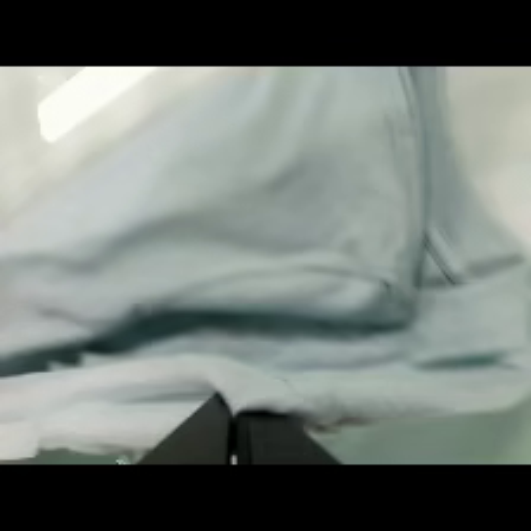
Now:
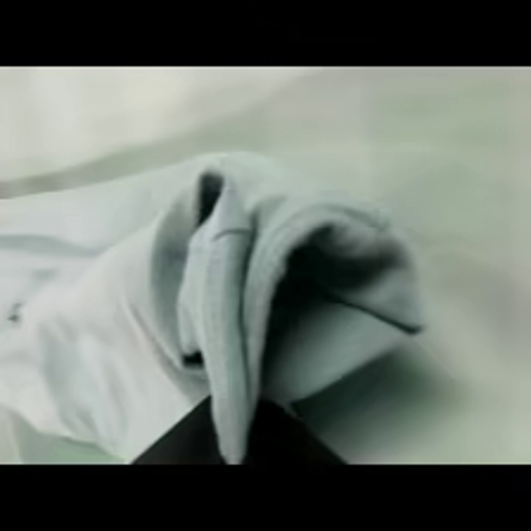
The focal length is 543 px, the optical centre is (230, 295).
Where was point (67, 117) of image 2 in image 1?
[134, 95]
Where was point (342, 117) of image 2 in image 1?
out of view
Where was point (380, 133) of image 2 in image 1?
out of view
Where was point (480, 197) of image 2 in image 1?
out of view
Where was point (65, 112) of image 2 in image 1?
[132, 92]
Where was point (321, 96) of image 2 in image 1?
out of view
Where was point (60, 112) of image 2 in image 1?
[127, 95]
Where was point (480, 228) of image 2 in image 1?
out of view
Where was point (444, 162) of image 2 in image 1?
out of view
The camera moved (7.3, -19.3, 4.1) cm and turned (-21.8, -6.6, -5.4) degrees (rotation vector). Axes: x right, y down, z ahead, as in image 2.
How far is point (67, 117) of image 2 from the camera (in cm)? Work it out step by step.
Match in image 1: (134, 95)
Lens distortion: small
With the camera's turn undone = (134, 95) rotated by (21.8, 6.6, 5.4) degrees = (217, -197)
Disparity in y = -197 − 117 = -314 px
Pixels from centre = -197 − 295 = -492 px
Depth = (focal length × move down − pixels from centre × move ahead) / disparity = (543 × (-19.3) − (-492) × 4.1) / (-314) = (-10479.9 − (-2017.2)) / (-314) = -8462.7 / (-314) = 27.0 cm
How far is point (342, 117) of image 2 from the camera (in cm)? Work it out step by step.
Match in image 1: out of view, so can't triangulate
Depth ≈ 16.1 cm
